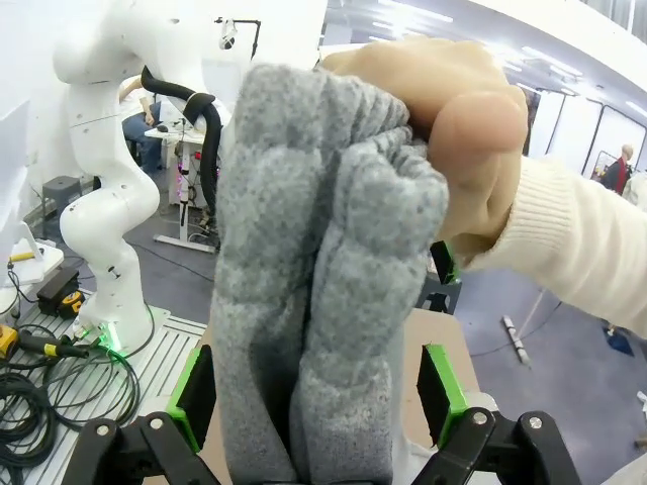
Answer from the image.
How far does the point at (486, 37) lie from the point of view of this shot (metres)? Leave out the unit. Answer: 4.39
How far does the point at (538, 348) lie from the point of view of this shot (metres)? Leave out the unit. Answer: 2.26
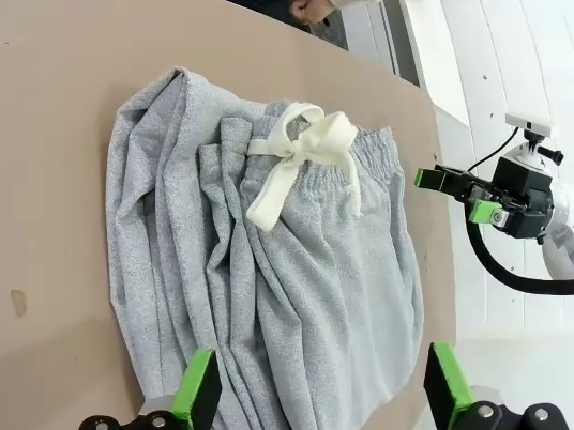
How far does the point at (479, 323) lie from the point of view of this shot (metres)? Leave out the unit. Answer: 1.64
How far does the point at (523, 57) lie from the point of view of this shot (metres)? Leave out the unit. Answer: 1.35
